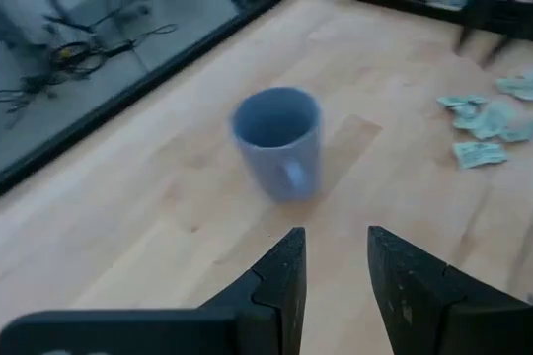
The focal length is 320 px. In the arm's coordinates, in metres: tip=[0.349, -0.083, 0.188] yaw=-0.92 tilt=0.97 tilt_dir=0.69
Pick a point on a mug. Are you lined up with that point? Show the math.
Mug: pixel (276, 117)
Where the gripper would land if lowered straight down: (330, 339)
Error right in the image ≈ -0.047 m
Error up in the image ≈ 0.204 m
Image right, in the arm's axes = (cos(yaw), sin(yaw)) = (cos(-0.92), sin(-0.92)) = (0.606, -0.796)
Image up, in the arm's axes = (-sin(yaw), cos(yaw)) = (0.796, 0.606)
Move = error right * image right + error up * image up = -0.047 * (0.606, -0.796) + 0.204 * (0.796, 0.606) = (0.134, 0.161) m
New position = tip + move = (0.349, -0.083) + (0.134, 0.161) = (0.483, 0.078) m
Distance to move = sqrt(0.134^2 + 0.161^2) = 0.209 m
Lined up (within 0.02 m)? 0.209 >= 0.02, so no
